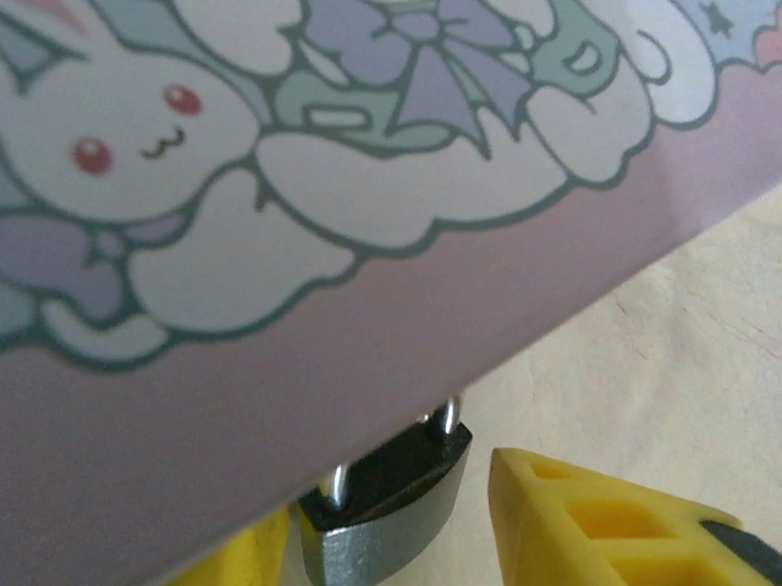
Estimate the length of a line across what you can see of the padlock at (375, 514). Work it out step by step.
Actual span ~ 3.4 cm
Edge pixels: (302, 560), (467, 458)
Apparent span = sqrt((467 - 302)**2 + (560 - 458)**2) = 194 px
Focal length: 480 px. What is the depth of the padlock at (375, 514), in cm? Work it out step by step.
Distance = focal length * actual span / apparent span = 480 * 3.4 / 194 = 8.4 cm
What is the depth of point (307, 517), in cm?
7.3
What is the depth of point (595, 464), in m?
0.127
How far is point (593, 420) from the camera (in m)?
0.131
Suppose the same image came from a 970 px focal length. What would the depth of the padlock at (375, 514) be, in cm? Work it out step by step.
Distance = focal length * actual span / apparent span = 970 * 3.4 / 194 = 17.0 cm
